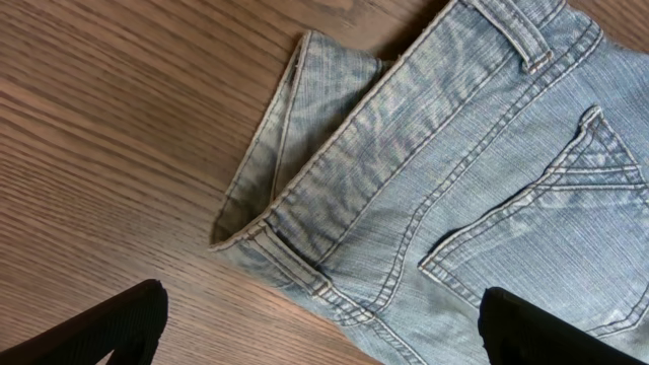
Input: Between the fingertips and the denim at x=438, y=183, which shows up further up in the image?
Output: In the image, the denim at x=438, y=183 appears further up.
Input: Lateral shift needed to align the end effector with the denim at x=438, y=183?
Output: 7.1 cm to the right, roughly.
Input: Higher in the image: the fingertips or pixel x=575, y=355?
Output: In the image, the fingertips appear higher than pixel x=575, y=355.
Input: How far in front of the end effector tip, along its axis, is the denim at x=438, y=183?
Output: Estimated 11.4 cm.
